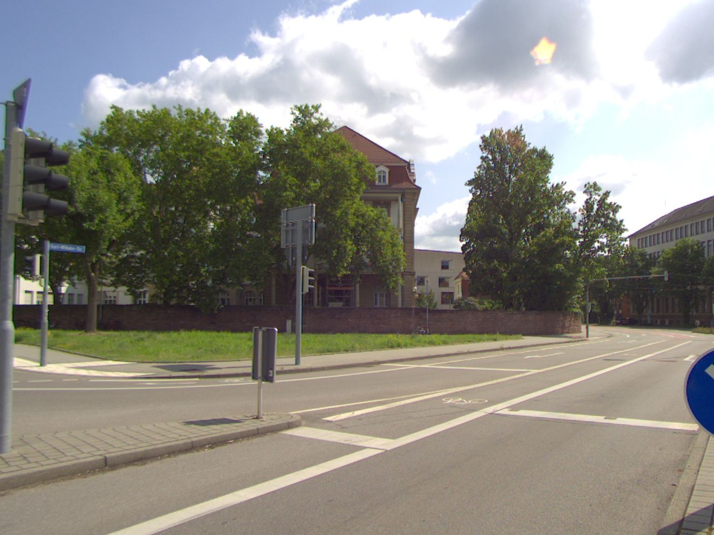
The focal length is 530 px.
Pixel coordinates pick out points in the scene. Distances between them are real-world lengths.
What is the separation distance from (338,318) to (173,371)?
32170mm

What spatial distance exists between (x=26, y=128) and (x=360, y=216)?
41855mm

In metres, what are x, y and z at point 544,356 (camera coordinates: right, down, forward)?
(6.96, 3.19, 19.25)

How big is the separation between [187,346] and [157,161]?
86.9 feet

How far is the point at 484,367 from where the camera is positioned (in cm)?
1560

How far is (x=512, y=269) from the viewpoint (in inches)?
2148

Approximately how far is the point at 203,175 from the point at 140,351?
33.1 meters

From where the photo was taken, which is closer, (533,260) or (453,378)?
(453,378)

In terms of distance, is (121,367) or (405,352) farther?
(405,352)

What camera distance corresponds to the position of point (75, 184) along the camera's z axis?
28176 mm

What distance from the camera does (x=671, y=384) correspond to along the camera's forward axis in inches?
418

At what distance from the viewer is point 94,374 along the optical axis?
13466mm

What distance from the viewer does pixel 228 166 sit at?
148 ft

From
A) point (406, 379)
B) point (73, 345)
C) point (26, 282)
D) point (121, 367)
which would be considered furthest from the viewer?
point (26, 282)

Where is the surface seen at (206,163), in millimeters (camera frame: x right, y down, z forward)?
(-14382, -9644, 53325)

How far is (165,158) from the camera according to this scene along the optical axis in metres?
42.6

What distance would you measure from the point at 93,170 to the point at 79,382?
65.3 ft

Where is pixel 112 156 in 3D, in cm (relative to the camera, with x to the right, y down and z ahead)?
(-1446, -631, 3313)

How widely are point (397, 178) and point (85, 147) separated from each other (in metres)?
35.1

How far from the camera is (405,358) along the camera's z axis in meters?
19.6

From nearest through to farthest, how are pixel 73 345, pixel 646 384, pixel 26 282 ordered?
pixel 646 384 → pixel 73 345 → pixel 26 282

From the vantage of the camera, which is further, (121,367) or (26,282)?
(26,282)

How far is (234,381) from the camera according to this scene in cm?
1247
